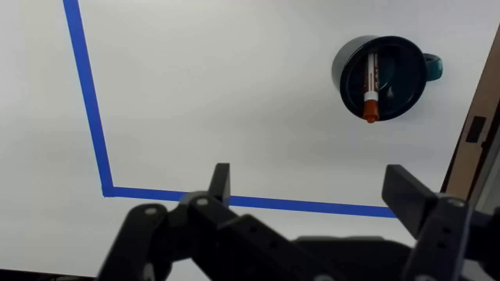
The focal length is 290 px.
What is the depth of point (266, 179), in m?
0.53
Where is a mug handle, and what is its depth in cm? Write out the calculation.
Location: (433, 67)
Edges: (432, 54), (435, 80)
Span in the image = sqrt((435 - 432)^2 + (80 - 54)^2) = 26 px
Actual span: about 3.4 cm
Depth = focal length * actual span / span in the image = 290 * 3.4 / 26 = 37.9 cm
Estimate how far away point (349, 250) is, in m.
0.09
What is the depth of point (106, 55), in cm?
45.8
